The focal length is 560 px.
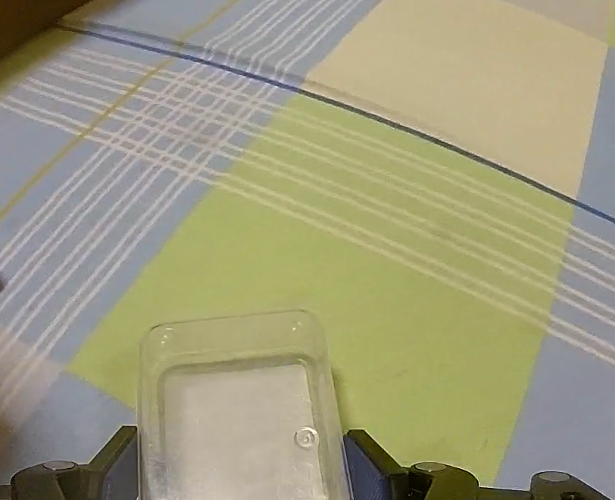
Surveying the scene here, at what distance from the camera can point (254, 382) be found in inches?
5.88

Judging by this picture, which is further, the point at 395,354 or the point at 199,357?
the point at 395,354

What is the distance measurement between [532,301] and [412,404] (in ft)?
0.227

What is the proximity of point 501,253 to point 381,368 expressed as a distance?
0.249ft

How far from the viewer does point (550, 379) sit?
194 mm

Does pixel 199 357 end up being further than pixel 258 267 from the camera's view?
No

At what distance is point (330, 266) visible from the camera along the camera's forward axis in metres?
0.217

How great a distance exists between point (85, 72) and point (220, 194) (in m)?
0.123

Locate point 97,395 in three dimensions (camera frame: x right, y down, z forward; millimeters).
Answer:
(-71, 49, 179)

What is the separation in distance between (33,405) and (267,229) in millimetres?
112

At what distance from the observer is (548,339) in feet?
0.667

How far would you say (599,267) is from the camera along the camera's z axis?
0.227 metres

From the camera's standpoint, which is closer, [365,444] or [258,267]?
[365,444]

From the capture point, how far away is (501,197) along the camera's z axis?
246mm

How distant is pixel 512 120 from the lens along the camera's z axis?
278mm

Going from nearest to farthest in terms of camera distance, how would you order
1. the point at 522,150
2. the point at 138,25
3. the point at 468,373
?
the point at 468,373, the point at 522,150, the point at 138,25

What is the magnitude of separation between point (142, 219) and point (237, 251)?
4.3 centimetres

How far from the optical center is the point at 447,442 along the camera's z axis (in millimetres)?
178

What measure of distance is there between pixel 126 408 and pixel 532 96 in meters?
0.260

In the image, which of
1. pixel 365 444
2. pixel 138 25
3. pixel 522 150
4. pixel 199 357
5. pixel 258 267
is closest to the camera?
pixel 365 444

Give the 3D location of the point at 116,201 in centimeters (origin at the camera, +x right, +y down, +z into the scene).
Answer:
(-8.0, -2.1, 23.1)

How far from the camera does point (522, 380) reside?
0.633 feet

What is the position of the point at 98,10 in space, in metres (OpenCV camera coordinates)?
(-0.129, -0.157, 0.325)
